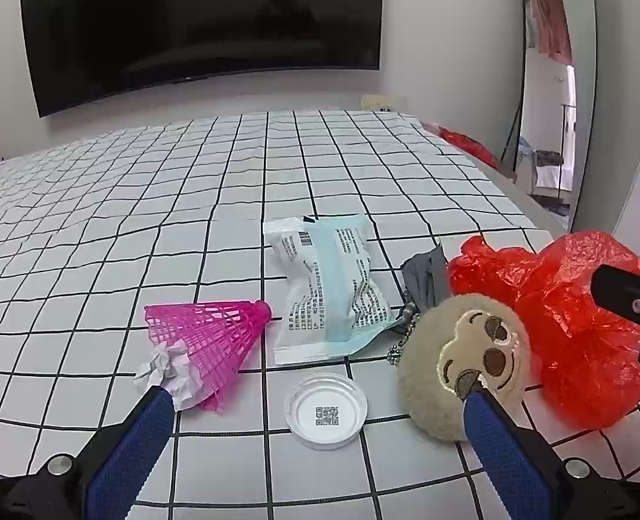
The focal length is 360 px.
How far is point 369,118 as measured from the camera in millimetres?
587

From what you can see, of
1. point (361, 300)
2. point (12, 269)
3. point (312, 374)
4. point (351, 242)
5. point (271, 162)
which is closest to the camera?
point (312, 374)

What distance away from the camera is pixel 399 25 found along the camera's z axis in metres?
1.137

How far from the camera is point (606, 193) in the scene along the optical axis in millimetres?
1256

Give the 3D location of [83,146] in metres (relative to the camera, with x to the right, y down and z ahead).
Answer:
(-0.446, -0.224, 0.558)

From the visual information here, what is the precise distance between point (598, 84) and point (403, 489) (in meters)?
1.807

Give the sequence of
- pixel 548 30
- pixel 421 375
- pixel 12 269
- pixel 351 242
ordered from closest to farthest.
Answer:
pixel 421 375, pixel 351 242, pixel 12 269, pixel 548 30

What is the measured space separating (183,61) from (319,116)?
870 mm

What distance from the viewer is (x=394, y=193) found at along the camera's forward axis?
357 millimetres

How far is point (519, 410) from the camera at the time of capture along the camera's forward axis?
0.539 ft

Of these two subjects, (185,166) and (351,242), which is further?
(185,166)

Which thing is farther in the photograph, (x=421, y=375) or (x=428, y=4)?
(x=428, y=4)

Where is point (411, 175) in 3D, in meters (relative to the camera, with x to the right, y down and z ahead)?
(0.102, -0.095, 0.393)

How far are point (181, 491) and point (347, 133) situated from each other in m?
0.487

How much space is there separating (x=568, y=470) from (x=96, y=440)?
0.114 meters

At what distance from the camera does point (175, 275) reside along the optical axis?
0.256 metres

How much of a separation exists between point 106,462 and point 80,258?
0.902 ft

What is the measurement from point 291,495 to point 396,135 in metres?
0.492

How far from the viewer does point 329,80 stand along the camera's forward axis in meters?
1.268

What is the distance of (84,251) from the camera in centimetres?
28.6

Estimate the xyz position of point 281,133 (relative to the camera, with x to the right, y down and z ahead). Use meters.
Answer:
(-0.057, -0.189, 0.515)

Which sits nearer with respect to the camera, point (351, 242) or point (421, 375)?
point (421, 375)

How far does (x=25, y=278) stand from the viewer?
0.256 metres
